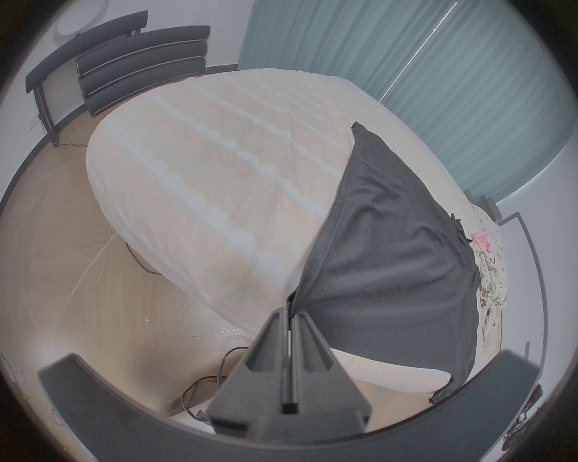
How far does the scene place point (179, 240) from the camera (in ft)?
0.377

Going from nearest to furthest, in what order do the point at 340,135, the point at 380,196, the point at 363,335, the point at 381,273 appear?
the point at 363,335 → the point at 381,273 → the point at 380,196 → the point at 340,135

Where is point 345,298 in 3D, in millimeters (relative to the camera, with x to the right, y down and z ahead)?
(57, 66, 141)

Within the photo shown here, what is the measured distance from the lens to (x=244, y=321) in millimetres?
125

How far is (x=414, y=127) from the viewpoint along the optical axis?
3.344 feet

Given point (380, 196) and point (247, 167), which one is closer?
point (247, 167)

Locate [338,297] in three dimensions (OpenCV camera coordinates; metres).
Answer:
(0.048, 0.063, 0.139)

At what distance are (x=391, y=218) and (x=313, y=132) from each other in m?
0.190

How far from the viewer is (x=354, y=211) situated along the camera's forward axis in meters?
0.184

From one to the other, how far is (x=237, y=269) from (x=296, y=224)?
0.068 m

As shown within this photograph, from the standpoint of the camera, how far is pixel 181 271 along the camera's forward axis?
0.406ft

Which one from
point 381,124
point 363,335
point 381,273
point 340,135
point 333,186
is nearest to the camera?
point 363,335

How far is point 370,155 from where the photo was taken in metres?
0.260

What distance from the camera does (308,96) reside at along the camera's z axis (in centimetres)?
33.6

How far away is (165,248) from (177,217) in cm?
3.1

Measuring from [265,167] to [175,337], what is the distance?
21.86 inches

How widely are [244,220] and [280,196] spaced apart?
4.6cm

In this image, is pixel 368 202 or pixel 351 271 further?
pixel 368 202

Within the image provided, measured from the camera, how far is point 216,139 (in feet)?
0.524

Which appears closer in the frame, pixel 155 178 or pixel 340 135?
pixel 155 178

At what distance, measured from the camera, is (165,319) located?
37.4 centimetres

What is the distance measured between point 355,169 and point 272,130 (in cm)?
13.6

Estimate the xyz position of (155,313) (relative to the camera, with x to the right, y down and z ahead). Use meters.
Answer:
(-0.421, 0.263, 0.368)
